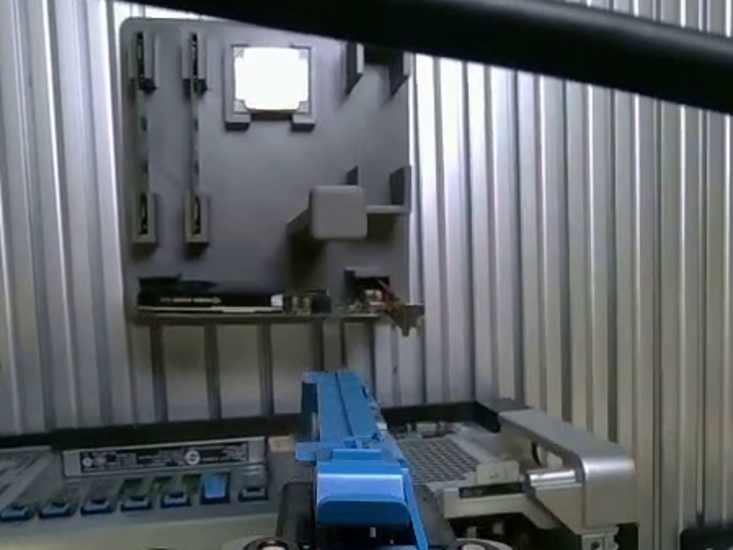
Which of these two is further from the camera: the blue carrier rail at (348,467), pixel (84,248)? Pixel (84,248)
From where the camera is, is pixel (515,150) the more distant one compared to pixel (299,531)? Yes
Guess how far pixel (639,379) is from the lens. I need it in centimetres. Around 54.1cm
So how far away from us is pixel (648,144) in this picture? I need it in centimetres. Around 54.4cm
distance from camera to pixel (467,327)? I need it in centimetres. Around 51.0cm
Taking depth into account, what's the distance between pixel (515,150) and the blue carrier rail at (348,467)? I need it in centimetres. Around 43.3cm
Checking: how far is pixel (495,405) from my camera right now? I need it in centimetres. Around 48.1cm
